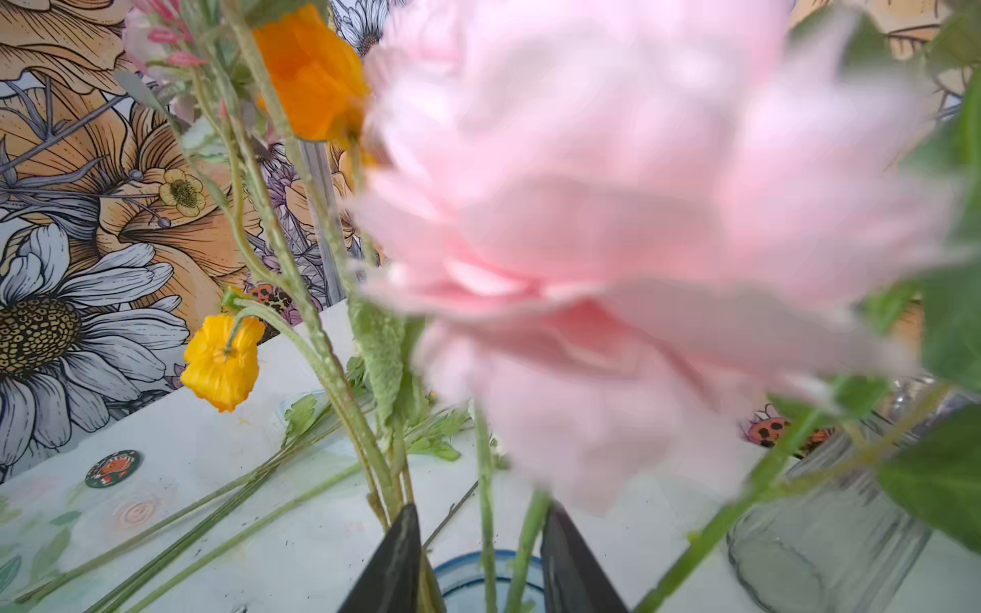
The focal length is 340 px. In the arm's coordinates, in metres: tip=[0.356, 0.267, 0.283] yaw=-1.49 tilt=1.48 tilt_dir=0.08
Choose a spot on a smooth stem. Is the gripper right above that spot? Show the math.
Smooth stem: pixel (260, 524)
Spot straight below the gripper: (476, 521)
Offset right in the image ≈ -0.239 m
Offset up in the image ≈ 0.157 m
Image right, in the arm's axes = (cos(yaw), sin(yaw)) = (cos(-1.49), sin(-1.49)) = (0.081, -0.997)
Image up, in the arm's axes = (-sin(yaw), cos(yaw)) = (0.997, 0.081)
Move = offset right × image right + offset up × image up = -0.239 × (0.081, -0.997) + 0.157 × (0.997, 0.081) = (0.137, 0.251) m
New position = tip + move = (0.356, 0.267) + (0.137, 0.251) = (0.493, 0.518) m
Length of the move = √(0.137² + 0.251²) = 0.286 m
Lined up (within 0.02 m)? 0.286 ≥ 0.02, so no
